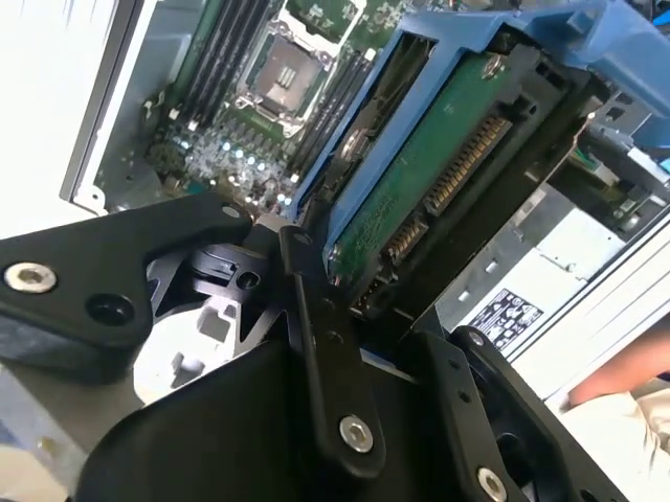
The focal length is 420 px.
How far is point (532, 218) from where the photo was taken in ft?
1.193

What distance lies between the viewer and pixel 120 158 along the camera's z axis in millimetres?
379

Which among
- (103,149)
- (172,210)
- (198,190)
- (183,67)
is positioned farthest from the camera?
(198,190)

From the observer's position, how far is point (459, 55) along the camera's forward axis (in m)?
0.105

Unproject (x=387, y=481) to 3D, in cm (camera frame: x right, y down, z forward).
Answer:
(0.9, 3.9, 6.9)

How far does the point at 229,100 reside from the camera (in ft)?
1.408

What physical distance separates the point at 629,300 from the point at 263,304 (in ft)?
2.116

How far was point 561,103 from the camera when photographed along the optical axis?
8.3 cm

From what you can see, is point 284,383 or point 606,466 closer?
point 284,383

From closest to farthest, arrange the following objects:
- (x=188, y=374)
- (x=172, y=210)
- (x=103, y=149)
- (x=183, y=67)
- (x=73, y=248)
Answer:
(x=73, y=248), (x=172, y=210), (x=103, y=149), (x=183, y=67), (x=188, y=374)

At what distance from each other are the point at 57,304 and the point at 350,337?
0.053 metres

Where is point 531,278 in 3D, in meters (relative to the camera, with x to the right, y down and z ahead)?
(0.171, 0.025, 0.356)

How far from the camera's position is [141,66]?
0.318 m

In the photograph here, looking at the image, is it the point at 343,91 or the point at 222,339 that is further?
the point at 222,339

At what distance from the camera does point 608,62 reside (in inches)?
2.85

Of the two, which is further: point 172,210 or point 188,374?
point 188,374

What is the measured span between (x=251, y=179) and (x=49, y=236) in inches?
15.93

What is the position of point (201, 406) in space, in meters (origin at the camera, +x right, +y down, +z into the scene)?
(-0.021, 0.025, 0.066)

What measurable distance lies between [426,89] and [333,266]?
56 mm

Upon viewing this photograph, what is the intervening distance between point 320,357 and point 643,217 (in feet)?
1.245

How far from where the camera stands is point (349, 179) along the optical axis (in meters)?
0.143

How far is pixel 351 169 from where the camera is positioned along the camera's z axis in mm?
146
